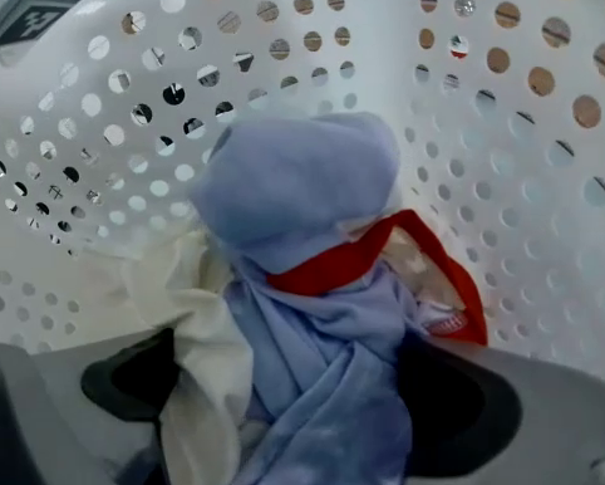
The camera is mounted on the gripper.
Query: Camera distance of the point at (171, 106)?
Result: 60 mm.
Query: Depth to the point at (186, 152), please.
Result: 77 mm.
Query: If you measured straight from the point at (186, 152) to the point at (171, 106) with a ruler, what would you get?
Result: 23 mm.
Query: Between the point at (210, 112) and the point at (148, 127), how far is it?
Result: 29 mm.
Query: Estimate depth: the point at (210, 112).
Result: 69 mm.
